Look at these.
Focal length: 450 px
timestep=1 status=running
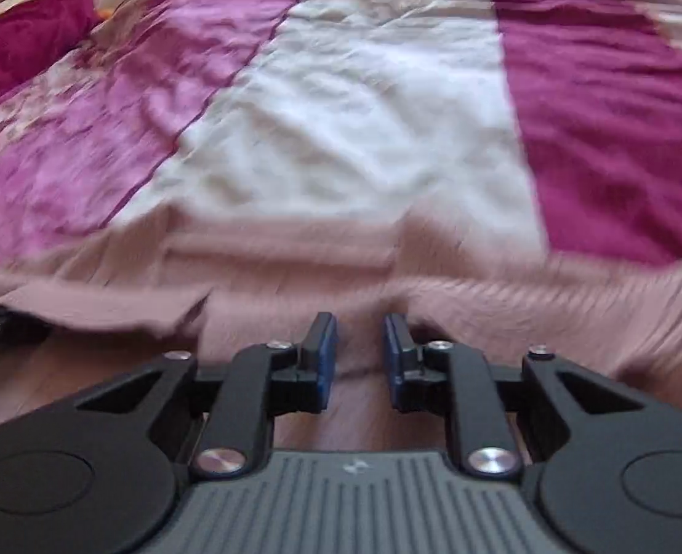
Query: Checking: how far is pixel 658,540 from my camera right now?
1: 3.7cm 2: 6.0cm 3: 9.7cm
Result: 1
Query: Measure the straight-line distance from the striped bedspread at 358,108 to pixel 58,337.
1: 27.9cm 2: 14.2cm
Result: 1
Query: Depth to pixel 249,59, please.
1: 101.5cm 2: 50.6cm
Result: 2
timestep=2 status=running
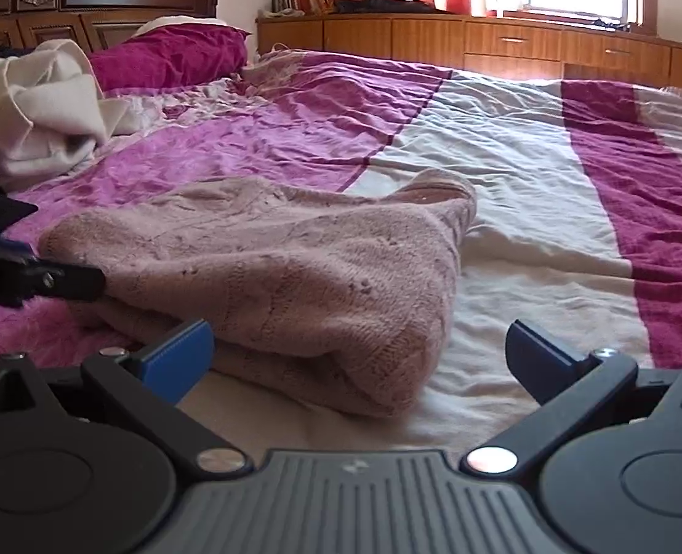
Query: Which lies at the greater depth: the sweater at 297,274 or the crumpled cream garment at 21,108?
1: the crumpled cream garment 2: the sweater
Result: 1
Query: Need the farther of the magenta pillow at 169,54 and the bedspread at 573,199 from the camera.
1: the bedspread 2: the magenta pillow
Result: 2
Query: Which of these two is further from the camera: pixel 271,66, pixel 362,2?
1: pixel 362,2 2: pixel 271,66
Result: 1
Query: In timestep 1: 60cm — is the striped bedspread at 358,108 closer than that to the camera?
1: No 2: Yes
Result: 2
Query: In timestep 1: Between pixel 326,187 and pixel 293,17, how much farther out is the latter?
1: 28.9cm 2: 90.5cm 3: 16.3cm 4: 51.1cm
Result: 1
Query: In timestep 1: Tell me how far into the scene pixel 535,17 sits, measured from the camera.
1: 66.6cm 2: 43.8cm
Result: 2
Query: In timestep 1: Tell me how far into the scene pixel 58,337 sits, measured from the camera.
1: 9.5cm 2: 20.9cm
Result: 2
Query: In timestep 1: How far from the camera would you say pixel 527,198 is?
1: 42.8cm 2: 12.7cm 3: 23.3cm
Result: 3
